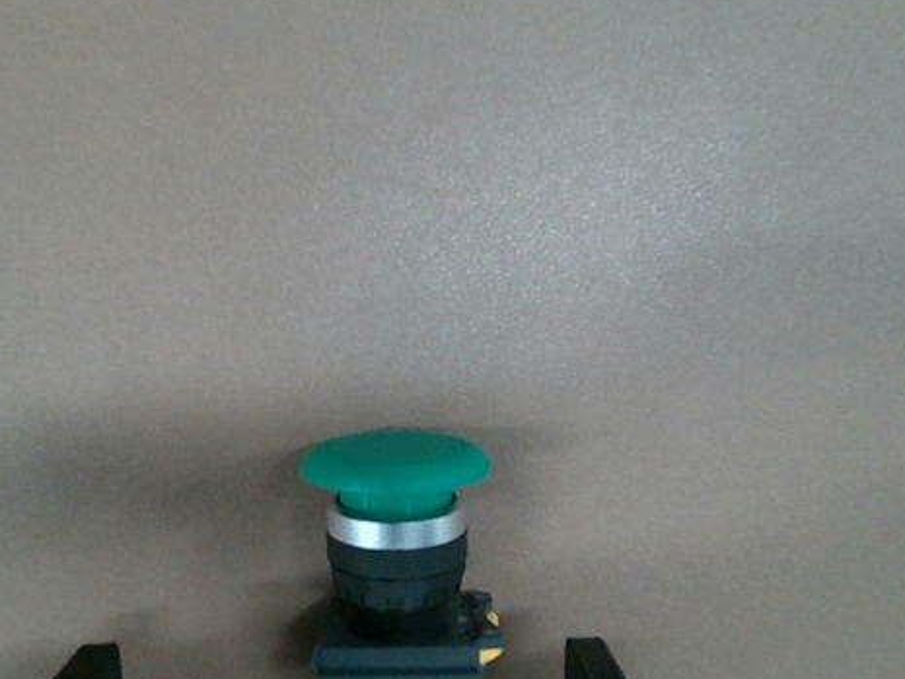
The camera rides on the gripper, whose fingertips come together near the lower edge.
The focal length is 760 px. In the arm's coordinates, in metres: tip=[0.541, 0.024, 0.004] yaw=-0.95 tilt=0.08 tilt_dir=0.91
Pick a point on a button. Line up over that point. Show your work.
Button: at (394, 631)
Spot straight below the gripper: (343, 654)
Gap right in the picture: about 0.011 m
Gap up in the picture: about 0.009 m
Picture right, in the arm's axes = (cos(yaw), sin(yaw)) = (cos(-0.95), sin(-0.95)) = (0.582, -0.813)
Picture up, in the arm's axes = (-sin(yaw), cos(yaw)) = (0.813, 0.582)
Move = gap right * picture right + gap up * picture up = 0.011 * (0.582, -0.813) + 0.009 * (0.813, 0.582) = (0.014, -0.004) m
New position = tip + move = (0.541, 0.024) + (0.014, -0.004) = (0.555, 0.020) m
Distance to move = sqrt(0.014^2 + (-0.004)^2) = 0.015 m
Lined up to begin with (within 0.02 m)? 0.015 < 0.02, so yes
